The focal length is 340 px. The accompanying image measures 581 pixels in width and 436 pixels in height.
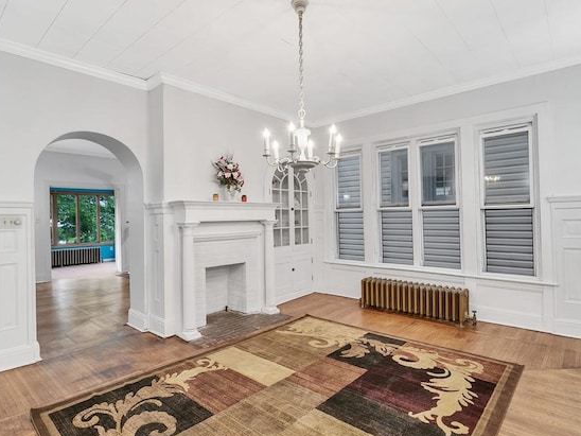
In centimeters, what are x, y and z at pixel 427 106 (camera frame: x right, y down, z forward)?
(203, -165, 511)

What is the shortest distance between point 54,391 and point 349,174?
502cm

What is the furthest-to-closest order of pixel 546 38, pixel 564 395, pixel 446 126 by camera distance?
pixel 446 126 > pixel 546 38 > pixel 564 395

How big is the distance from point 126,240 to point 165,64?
6357 mm

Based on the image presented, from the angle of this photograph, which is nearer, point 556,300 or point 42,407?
point 42,407

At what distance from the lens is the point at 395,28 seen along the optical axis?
321 cm

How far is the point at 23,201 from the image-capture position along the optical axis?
334 cm

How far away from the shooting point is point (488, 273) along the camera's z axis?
186 inches

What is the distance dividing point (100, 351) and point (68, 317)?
169 centimetres

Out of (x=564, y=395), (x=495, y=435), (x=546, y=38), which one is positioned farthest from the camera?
(x=546, y=38)

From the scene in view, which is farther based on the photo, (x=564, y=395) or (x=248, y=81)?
(x=248, y=81)

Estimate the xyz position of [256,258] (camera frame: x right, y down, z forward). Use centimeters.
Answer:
(-53, 61, 510)

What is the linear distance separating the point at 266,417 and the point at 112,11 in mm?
3511

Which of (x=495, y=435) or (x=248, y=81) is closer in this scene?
(x=495, y=435)

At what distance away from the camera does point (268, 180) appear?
17.9ft

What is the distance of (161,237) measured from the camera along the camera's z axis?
4.15m

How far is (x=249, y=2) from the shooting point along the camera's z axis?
2.75 meters

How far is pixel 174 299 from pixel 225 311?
1.11 meters

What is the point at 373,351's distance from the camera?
369 cm

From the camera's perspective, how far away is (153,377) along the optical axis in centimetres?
307

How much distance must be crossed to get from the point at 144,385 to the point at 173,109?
10.2ft

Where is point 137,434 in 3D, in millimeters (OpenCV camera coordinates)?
(-1058, 1490, 2284)

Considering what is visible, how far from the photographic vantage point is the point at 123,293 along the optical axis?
6.55 metres
